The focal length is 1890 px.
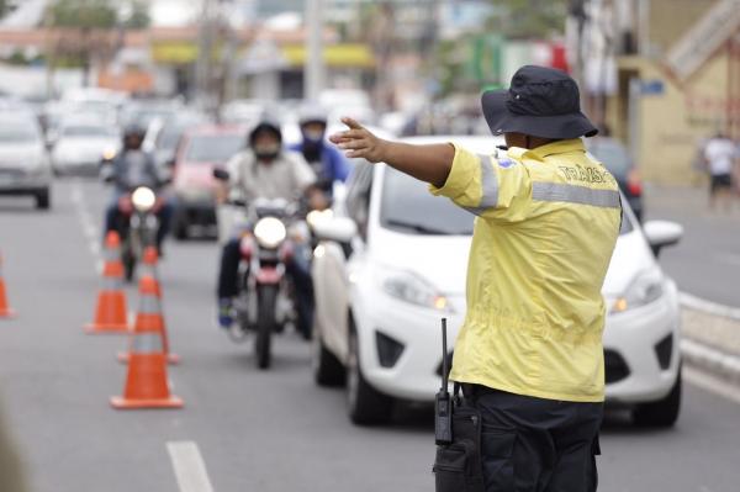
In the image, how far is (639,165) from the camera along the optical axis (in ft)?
179

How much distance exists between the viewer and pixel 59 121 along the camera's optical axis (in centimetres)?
5800

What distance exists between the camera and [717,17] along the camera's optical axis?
2121 inches

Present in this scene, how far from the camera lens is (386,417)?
1038 cm

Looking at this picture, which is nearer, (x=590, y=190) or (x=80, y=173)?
(x=590, y=190)

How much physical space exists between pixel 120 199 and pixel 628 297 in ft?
35.1

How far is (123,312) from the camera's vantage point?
49.8 feet

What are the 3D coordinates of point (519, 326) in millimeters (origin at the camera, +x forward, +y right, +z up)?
(5227, 414, -221)

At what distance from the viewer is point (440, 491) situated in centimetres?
519

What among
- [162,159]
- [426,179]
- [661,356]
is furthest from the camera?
[162,159]

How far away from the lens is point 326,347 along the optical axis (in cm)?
1181

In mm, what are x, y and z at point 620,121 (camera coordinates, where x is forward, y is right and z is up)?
(60469, 8016, 3979)

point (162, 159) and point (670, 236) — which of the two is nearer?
point (670, 236)

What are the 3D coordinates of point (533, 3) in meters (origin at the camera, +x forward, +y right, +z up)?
(77.50, 6.69, 9.95)

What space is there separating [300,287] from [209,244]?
13.0 m

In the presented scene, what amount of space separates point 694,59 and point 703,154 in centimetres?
998

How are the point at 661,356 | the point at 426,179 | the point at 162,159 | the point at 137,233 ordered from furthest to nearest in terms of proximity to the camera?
the point at 162,159 → the point at 137,233 → the point at 661,356 → the point at 426,179

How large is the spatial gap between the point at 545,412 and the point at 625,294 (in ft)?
16.3

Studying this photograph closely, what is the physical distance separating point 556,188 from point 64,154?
45465 mm

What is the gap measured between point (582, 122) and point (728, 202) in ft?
120

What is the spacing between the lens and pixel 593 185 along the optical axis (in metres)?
5.29

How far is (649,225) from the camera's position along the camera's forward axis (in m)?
11.3

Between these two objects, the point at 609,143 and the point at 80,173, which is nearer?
the point at 609,143
